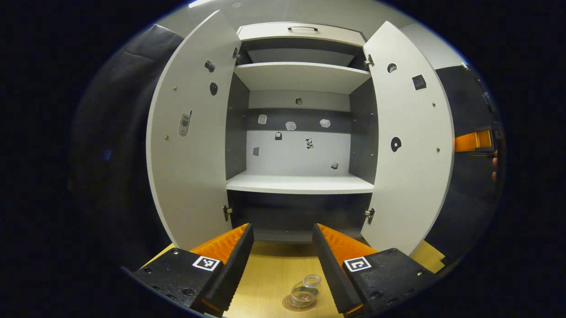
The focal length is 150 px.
measured depth of point 200,221: 26.7 cm.
farthest of point 316,53 and point 197,209: Point 316,53.
point 208,100 to the white cabinet at 300,182 straight line: 38.0 cm.
range to the white cabinet at 300,182: 46.4 cm.
